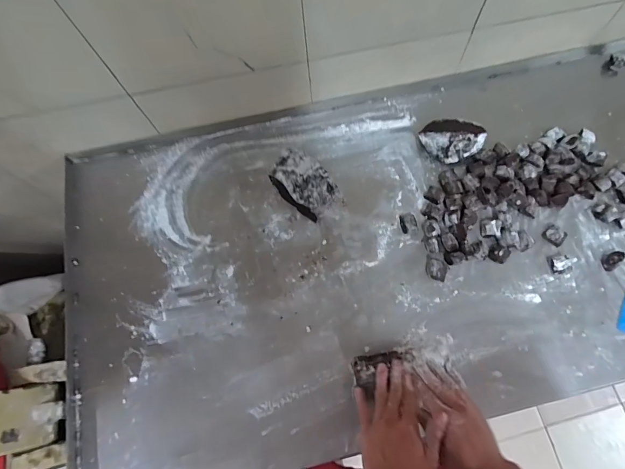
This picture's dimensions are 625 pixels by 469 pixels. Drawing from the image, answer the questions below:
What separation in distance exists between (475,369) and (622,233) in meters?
0.369

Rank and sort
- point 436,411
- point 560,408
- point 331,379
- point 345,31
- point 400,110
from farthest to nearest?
point 560,408
point 400,110
point 345,31
point 331,379
point 436,411

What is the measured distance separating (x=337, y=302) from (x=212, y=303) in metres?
0.212

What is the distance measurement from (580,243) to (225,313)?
0.630 metres

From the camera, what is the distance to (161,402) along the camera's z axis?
0.585 metres

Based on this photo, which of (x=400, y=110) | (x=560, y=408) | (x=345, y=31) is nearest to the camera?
(x=345, y=31)

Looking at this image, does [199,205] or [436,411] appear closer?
[436,411]

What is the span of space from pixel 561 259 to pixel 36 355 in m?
0.864

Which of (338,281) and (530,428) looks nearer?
(338,281)

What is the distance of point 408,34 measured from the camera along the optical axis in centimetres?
64.5

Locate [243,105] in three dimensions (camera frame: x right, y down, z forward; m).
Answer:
(-0.123, -0.235, 0.677)

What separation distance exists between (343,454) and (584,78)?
0.864m

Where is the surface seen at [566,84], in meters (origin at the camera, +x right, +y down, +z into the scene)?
(0.536, -0.317, 0.737)

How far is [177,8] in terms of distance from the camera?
582mm

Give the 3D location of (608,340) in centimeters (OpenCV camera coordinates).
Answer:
(48.2, 17.2, 56.5)

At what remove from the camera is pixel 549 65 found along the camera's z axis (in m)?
0.758

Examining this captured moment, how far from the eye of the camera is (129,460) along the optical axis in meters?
0.574

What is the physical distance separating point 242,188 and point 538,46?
635 millimetres

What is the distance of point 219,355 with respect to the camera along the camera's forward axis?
601 mm

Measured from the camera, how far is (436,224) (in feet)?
2.066

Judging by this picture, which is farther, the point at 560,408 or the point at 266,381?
the point at 560,408

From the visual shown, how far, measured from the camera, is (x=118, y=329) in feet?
2.060

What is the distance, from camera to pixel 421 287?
619 mm
